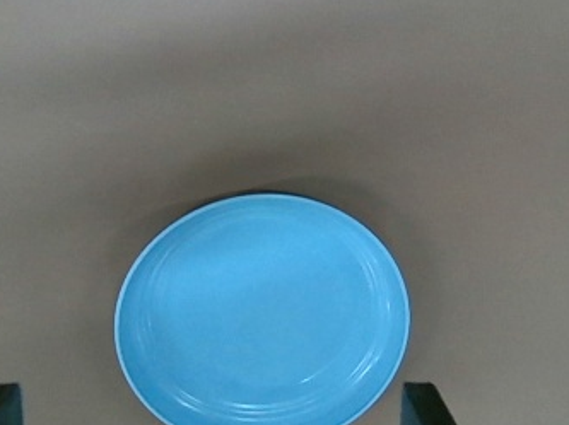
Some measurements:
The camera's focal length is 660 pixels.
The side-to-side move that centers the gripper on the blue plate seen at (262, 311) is 15 mm right.
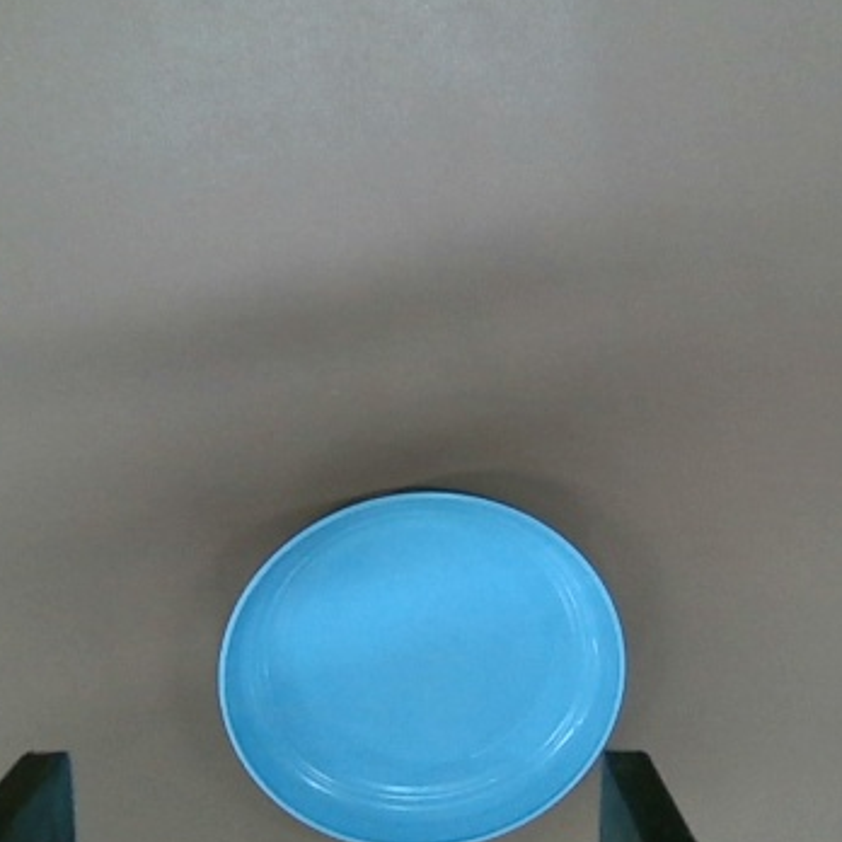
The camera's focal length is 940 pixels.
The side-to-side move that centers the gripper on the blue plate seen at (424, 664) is 24 mm right.
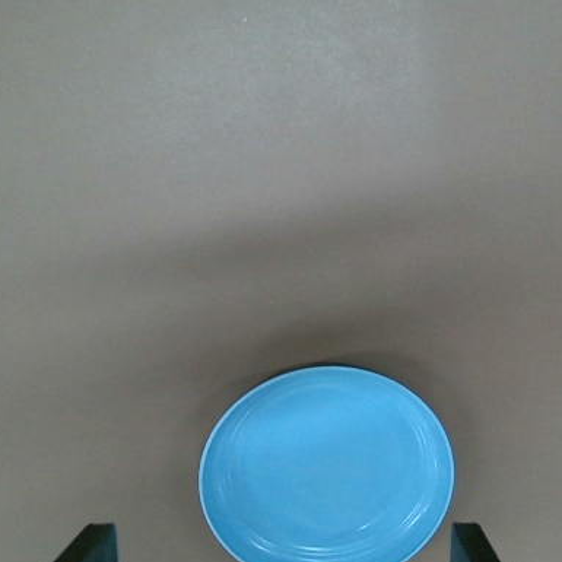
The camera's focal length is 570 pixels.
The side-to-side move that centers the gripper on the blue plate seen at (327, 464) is 15 mm right.
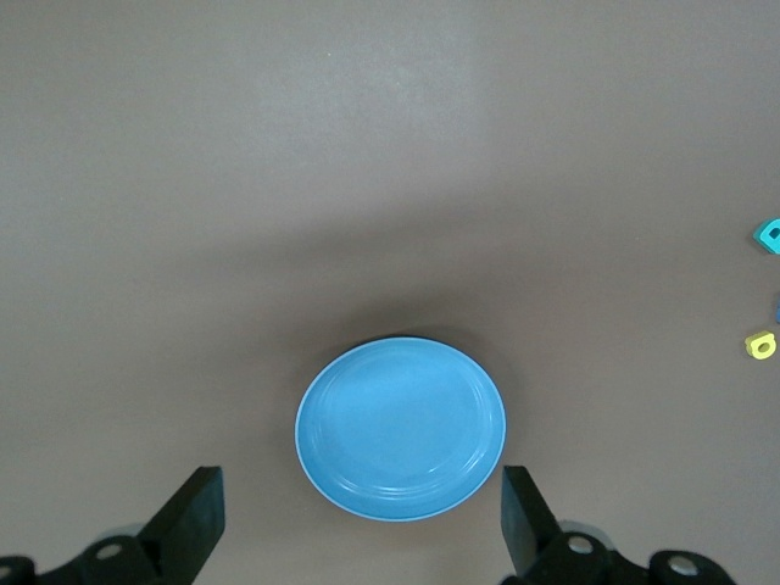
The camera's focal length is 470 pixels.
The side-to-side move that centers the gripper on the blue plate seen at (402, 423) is 19 mm right.
